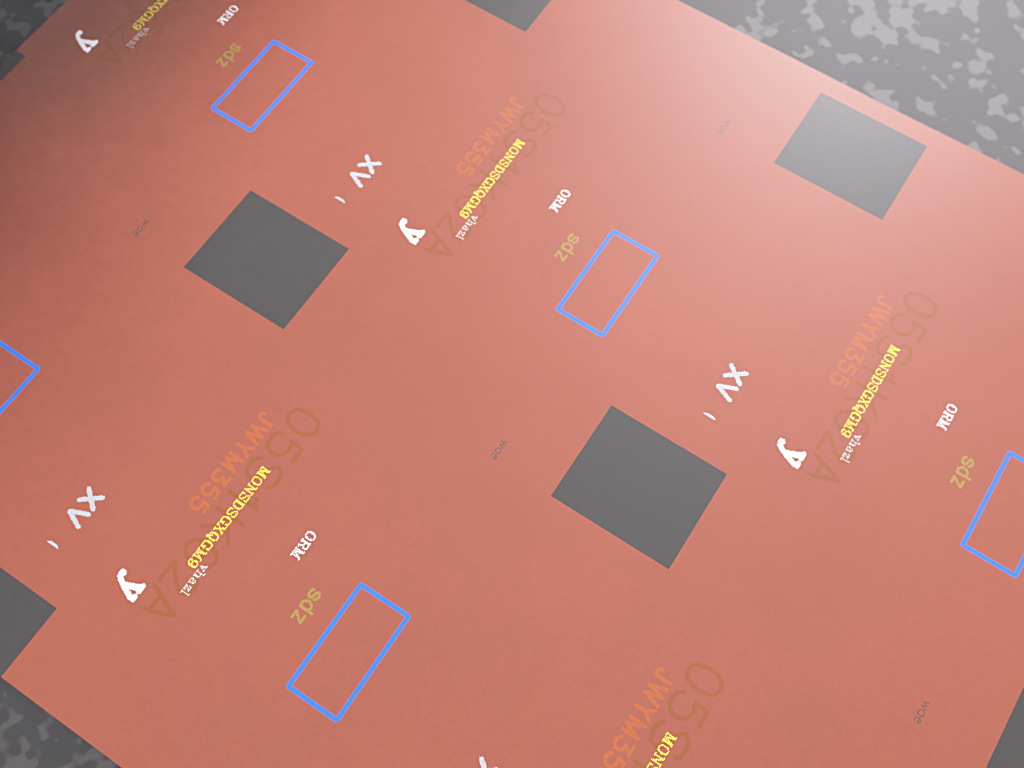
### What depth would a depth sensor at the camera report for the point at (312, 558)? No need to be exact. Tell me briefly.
About 182mm.

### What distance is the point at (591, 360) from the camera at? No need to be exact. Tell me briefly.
The point at (591, 360) sits about 196mm away.

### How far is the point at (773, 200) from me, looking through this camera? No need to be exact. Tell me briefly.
Depth: 209mm.

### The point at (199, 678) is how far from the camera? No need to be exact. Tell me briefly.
175mm or so.

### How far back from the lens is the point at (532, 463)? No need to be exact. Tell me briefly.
Maybe 189mm.

